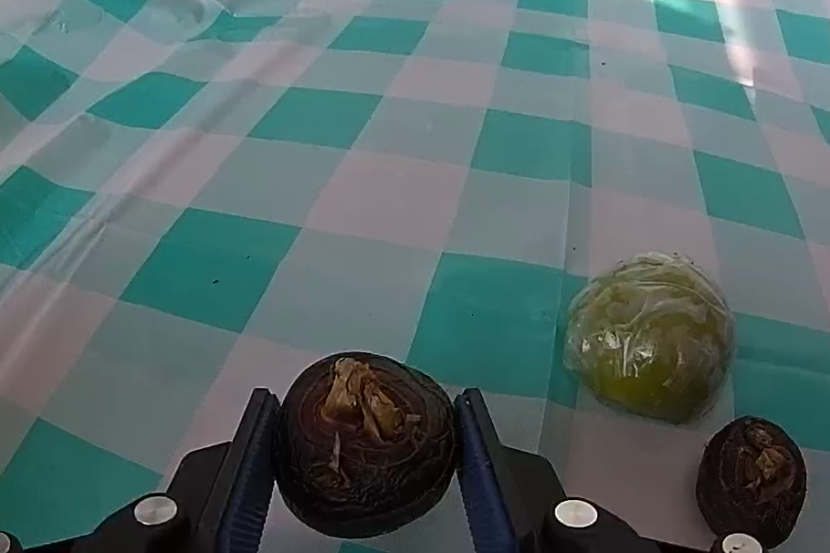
If every pixel's x were replaced by width minus x, which side would the green fruit at (649, 331) land on, right or left? Answer: Left.
If the gripper ignored the item closer to the image's top edge, which of the green fruit at (649, 331) or the dark brown fruit at (365, 454) would it pick? Answer: The dark brown fruit.
If a robot mixed up left and right and fetched what it thought was the right one of the green fruit at (649, 331) and the dark brown fruit at (365, 454) in this image, which would it bring, the dark brown fruit at (365, 454) or the green fruit at (649, 331)? Answer: The dark brown fruit.
With the gripper at the image centre, which of its sides is more likely to bump the green checked cloth at (208, 113), right or left? Answer: Left.
If paint floods the photo upward from the bottom, does the dark brown fruit at (365, 454) stay clear of it longer than the green fruit at (649, 331)? Answer: No.
